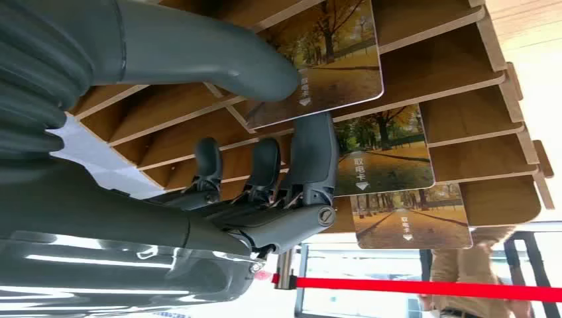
What's the depth of pixel (103,126) in this frame?
[1] 3.9 inches [2] 7.5 inches
Answer:
2
